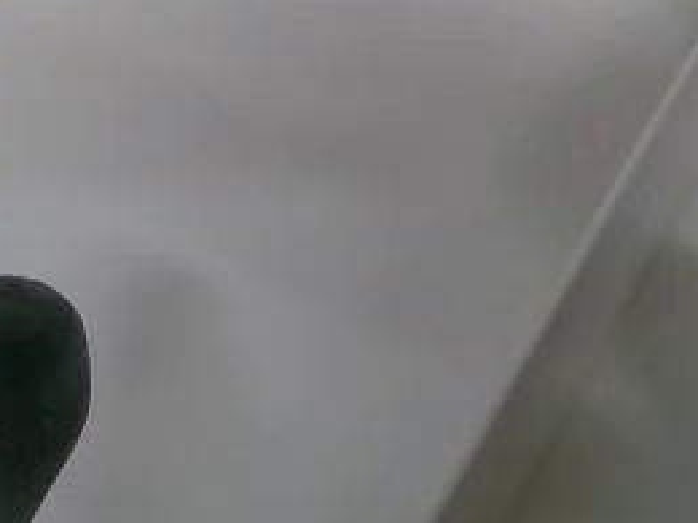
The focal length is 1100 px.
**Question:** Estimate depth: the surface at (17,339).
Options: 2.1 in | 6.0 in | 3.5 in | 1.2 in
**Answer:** 3.5 in

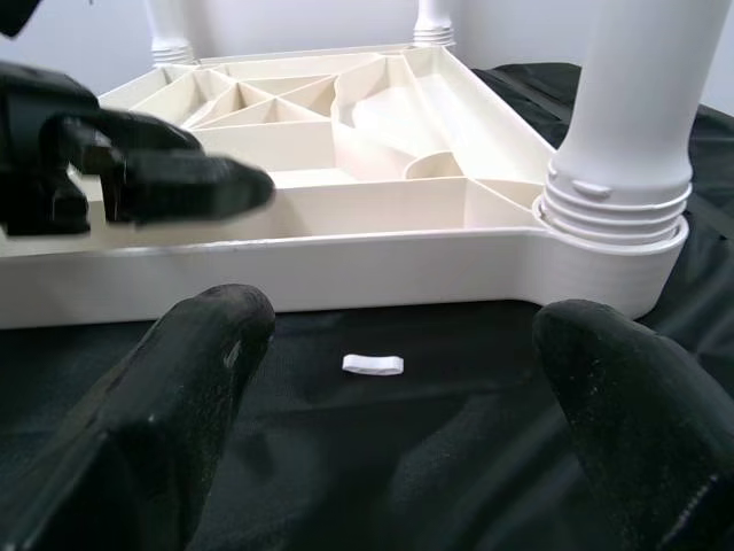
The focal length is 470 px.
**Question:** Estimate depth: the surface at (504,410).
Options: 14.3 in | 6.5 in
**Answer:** 6.5 in

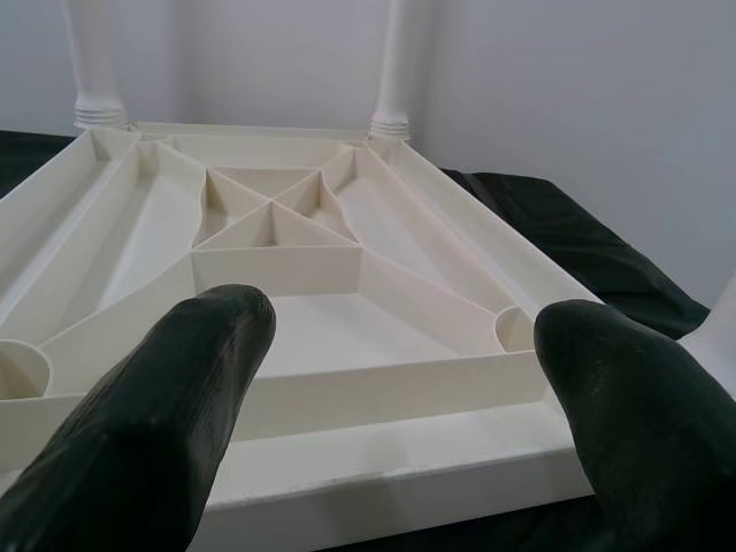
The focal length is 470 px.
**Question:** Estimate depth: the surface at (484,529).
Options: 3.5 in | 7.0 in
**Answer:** 7.0 in

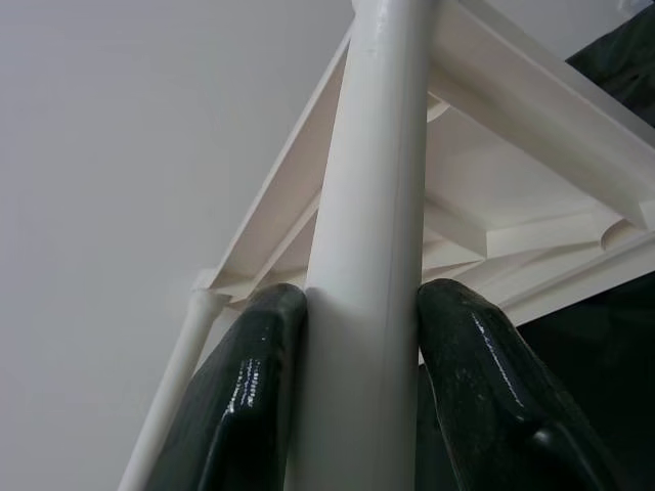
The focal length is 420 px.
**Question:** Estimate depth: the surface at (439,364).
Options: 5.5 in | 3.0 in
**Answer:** 3.0 in

